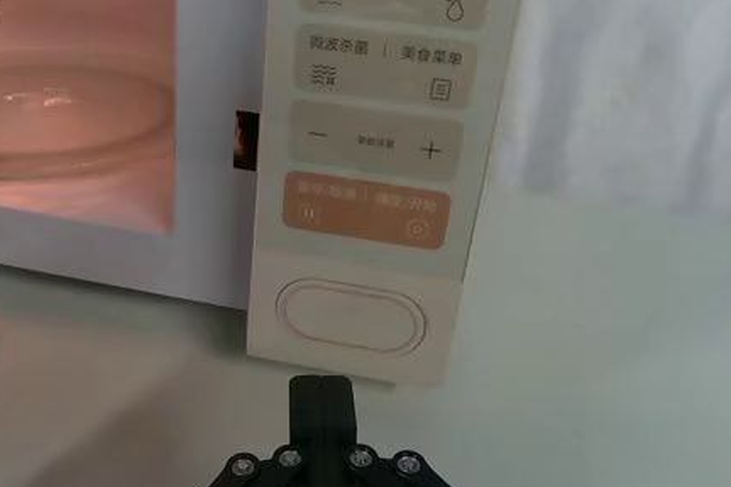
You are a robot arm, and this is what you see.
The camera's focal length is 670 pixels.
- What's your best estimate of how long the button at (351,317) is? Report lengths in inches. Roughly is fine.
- around 2 in
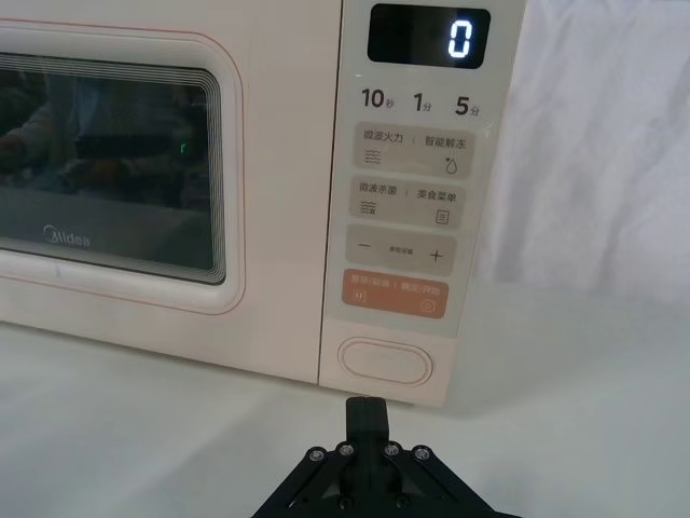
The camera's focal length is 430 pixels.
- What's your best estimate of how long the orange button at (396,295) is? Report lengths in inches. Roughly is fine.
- around 2 in
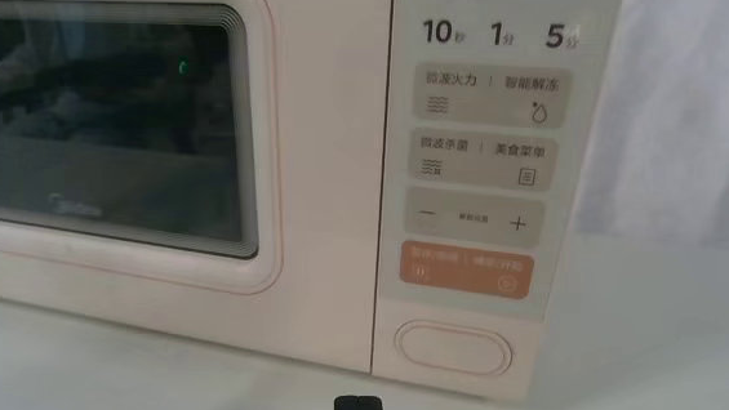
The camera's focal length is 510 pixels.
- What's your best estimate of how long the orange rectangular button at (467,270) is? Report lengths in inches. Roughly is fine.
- around 2 in
